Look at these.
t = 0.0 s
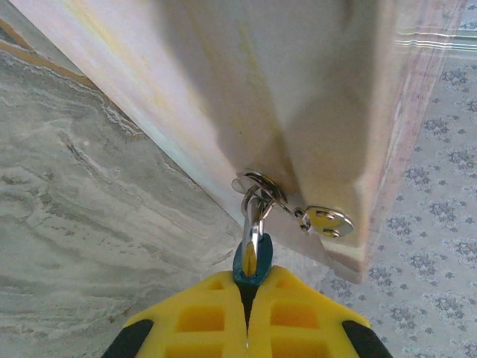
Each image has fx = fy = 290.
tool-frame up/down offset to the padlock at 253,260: 0.6 inches up.
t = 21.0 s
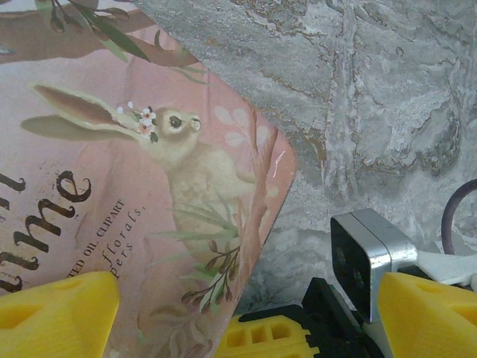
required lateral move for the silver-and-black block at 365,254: Right.
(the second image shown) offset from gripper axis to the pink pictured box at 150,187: 1.4 inches left / 0.9 inches up.
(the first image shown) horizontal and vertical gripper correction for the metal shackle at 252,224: 0.1 inches right / 0.8 inches up.
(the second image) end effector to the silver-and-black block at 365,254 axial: 1.2 inches.
